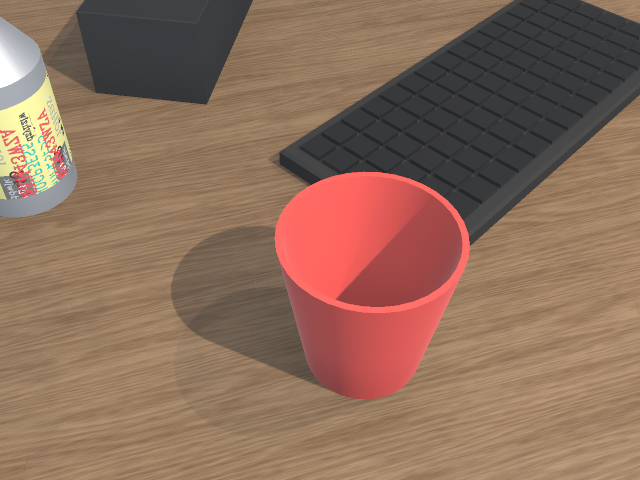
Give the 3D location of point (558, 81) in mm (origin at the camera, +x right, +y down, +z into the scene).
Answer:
(165, -110, 518)

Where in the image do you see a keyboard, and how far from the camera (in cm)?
(487,108), 49.7 cm

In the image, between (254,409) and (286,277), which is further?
(254,409)

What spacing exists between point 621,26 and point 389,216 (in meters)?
0.328

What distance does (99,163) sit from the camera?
48.1 centimetres

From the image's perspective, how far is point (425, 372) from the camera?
0.374 m

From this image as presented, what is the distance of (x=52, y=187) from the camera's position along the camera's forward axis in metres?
0.445

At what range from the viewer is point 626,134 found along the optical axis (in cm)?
50.6

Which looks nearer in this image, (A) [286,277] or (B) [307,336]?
(A) [286,277]

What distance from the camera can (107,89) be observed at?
1.736 ft

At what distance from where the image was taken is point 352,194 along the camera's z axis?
0.355 m

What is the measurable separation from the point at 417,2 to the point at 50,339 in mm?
409

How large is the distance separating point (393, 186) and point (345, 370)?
88 millimetres

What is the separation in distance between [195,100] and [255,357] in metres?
0.220

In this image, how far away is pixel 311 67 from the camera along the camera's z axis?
558 millimetres

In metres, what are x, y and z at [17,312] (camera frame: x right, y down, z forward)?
(-0.161, 0.039, 0.398)

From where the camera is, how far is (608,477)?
33.7 centimetres

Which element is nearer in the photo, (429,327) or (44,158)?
(429,327)
